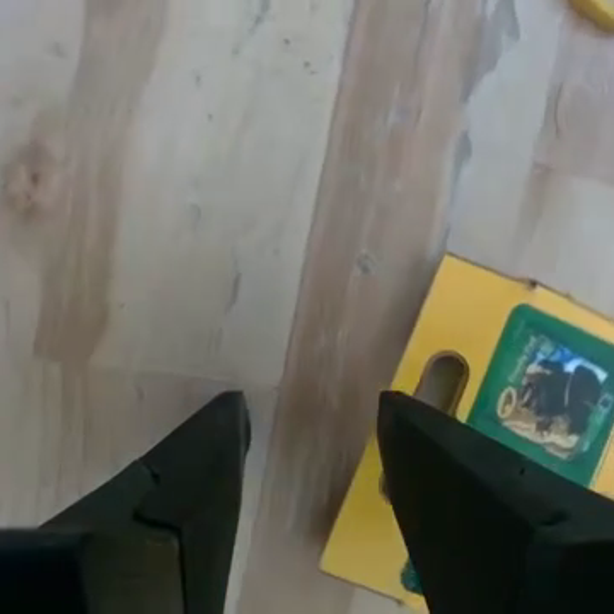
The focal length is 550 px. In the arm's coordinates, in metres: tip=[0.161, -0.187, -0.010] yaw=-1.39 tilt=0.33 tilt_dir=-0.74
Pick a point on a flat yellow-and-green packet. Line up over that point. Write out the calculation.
Flat yellow-and-green packet: pixel (580, 425)
Where the gripper would land: (311, 408)
Error right in the picture ≈ 0.048 m
Error up in the picture ≈ -0.002 m
Picture right, in the arm's axes = (cos(yaw), sin(yaw)) = (cos(-1.39), sin(-1.39)) = (0.180, -0.984)
Picture up, in the arm's axes = (-sin(yaw), cos(yaw)) = (0.984, 0.180)
Move = error right × picture right + error up × picture up = 0.048 × (0.180, -0.984) + (-0.002) × (0.984, 0.180) = (0.007, -0.048) m
Target = tip + move = (0.161, -0.187) + (0.007, -0.048) = (0.168, -0.235) m
Length of the move = √(0.007² + (-0.048)²) = 0.049 m
Lined up already (within 0.02 m)? 0.049 ≥ 0.02, so no
